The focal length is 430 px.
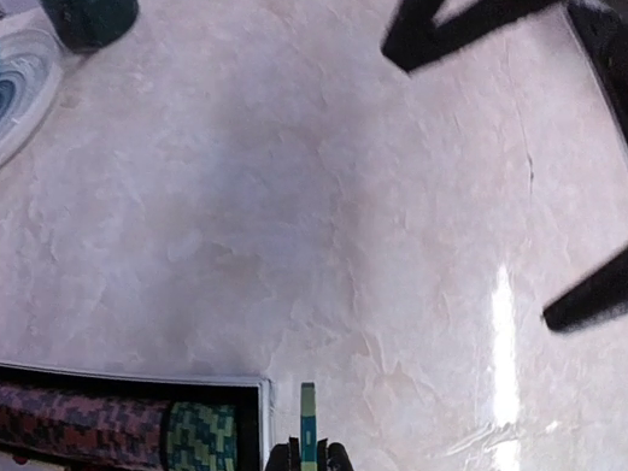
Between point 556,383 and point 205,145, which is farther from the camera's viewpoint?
point 205,145

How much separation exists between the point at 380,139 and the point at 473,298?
0.407 ft

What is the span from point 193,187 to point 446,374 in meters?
0.198

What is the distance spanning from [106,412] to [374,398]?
14.2cm

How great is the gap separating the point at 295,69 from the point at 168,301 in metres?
0.200

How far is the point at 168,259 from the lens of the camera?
0.257 m

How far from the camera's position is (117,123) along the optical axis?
0.304 m

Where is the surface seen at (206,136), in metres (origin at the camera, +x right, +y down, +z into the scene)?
(-0.076, -0.071, 0.294)

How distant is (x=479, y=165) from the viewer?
278 mm

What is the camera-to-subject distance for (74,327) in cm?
24.0

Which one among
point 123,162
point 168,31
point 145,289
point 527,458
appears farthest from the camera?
point 168,31

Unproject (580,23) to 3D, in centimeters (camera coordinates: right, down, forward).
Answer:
(27.3, -21.8, 34.0)

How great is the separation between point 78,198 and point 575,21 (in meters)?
0.487

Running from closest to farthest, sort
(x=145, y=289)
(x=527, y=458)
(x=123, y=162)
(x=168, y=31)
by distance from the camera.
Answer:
1. (x=527, y=458)
2. (x=145, y=289)
3. (x=123, y=162)
4. (x=168, y=31)

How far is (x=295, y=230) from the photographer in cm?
26.2

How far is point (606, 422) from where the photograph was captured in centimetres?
20.5

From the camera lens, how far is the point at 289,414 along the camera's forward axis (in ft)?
0.716

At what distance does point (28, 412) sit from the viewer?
0.580ft

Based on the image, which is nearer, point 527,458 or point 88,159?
point 527,458

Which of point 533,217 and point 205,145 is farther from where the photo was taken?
point 205,145

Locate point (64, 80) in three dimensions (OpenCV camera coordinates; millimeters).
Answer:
(-230, -147, 331)

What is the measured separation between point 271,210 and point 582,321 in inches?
8.60

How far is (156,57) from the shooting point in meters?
0.333
